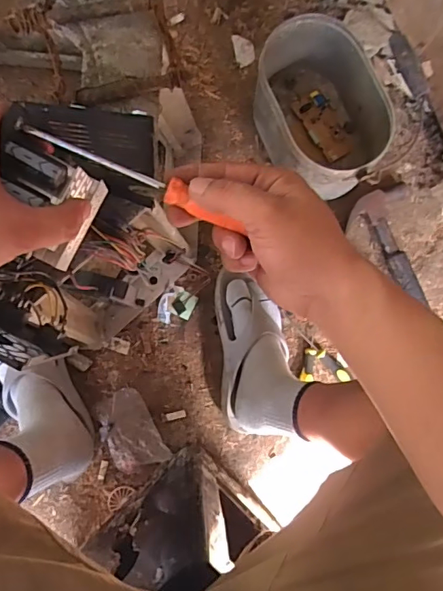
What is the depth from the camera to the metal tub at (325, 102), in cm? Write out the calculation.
Edge pixels: (325, 15), (325, 201)
Physical span across the view ≈ 29.0 cm
Span in pixels = 201 - 15 = 186 px
Focal length ≈ 470 px
Depth = focal length * physical span / span in pixels = 470 * 29.0 / 186 = 73.3 cm
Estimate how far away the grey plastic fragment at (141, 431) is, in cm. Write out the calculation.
Edge pixels: (116, 391), (155, 464)
Physical span across the view ≈ 13.3 cm
Span in pixels = sqrt((155 - 116)^2 + (464 - 391)^2) = 83 px
Depth = focal length * physical span / span in pixels = 470 * 13.3 / 83 = 75.3 cm
